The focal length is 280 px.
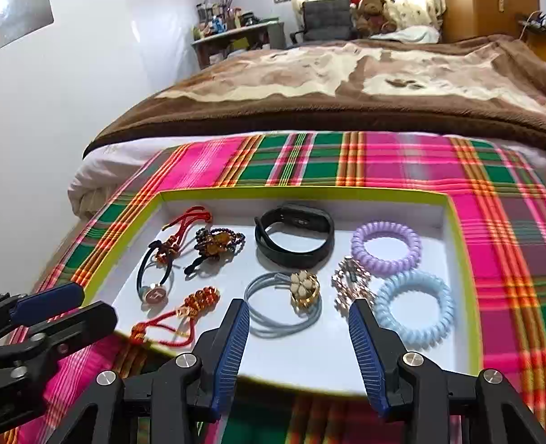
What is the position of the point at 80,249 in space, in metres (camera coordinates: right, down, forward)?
(-0.248, 0.031, 0.292)

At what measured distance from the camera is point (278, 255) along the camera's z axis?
7.90 inches

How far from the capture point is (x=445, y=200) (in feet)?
0.605

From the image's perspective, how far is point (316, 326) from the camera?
0.165 m

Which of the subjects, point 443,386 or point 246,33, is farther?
point 246,33

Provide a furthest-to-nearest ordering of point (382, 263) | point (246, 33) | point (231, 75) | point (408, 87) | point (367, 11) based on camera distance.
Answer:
point (246, 33) > point (367, 11) > point (231, 75) > point (408, 87) > point (382, 263)

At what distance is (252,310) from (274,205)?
9.6cm

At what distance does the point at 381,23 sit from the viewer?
1.752m

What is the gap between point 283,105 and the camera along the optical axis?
509mm

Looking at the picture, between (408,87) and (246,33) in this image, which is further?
(246,33)

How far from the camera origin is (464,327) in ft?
0.399

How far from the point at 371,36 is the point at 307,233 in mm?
2319

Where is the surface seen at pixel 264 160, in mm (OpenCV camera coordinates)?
(-11, -76, 340)

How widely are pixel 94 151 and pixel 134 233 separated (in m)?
0.607

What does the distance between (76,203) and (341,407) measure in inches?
35.14

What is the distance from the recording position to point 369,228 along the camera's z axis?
20.8cm

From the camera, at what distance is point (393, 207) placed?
204mm

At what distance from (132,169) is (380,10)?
7.629 ft

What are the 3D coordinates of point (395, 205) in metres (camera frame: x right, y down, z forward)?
(0.095, -0.014, 0.203)

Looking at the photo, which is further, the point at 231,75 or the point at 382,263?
the point at 231,75

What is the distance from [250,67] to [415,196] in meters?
1.165

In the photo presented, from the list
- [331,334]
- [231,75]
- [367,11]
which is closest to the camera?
[331,334]

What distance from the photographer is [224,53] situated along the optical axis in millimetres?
2191
